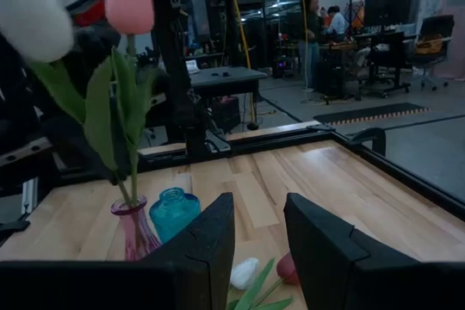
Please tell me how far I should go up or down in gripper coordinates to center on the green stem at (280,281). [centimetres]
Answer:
Move the gripper 20.6 cm down.
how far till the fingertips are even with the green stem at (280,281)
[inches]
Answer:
Roughly 6.6 in.
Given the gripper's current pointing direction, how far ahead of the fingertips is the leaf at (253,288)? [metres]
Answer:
Approx. 0.159 m.
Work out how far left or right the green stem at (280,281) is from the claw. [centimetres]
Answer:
That's 4.3 cm to the right.
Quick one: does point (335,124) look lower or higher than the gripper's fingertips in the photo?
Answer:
Point (335,124) is higher in the photo.
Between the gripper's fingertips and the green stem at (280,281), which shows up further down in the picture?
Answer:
In the picture, the green stem at (280,281) appears further down.
